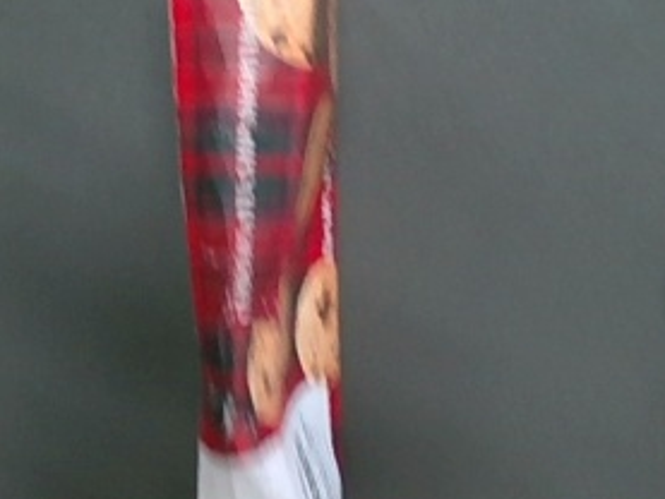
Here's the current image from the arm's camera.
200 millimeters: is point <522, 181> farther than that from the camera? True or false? true
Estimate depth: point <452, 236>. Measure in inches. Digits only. 13.9
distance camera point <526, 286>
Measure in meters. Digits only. 0.356
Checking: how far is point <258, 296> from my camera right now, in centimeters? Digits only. 26.7
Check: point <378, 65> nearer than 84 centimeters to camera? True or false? true
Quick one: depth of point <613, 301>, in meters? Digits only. 0.357
